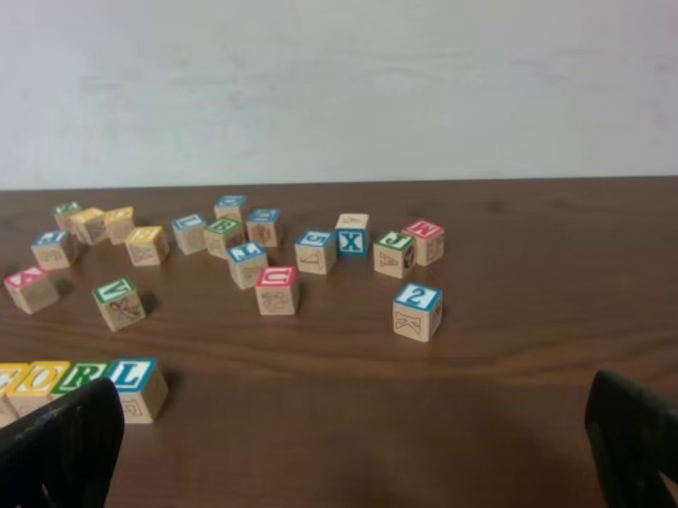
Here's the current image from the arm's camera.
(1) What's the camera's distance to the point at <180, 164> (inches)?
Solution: The point at <180, 164> sits about 25.4 inches away.
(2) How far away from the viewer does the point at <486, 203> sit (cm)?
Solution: Estimated at 53.7 centimetres.
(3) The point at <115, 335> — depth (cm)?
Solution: Close to 38.5 centimetres.
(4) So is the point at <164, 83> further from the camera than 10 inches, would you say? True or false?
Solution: true
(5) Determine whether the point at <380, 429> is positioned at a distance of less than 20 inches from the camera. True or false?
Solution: true
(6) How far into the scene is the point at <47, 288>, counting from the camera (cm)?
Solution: 42.0 centimetres from the camera.
